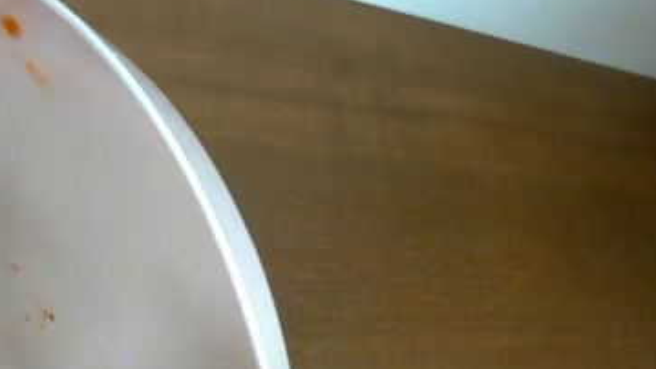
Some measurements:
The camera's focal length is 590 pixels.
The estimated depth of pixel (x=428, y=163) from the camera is four hundred sixty-three millimetres.
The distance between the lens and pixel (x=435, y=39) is five hundred thirty-eight millimetres.
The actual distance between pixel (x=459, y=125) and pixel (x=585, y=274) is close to one hundred fifty-nine millimetres.
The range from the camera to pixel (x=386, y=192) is four hundred twenty-eight millimetres.
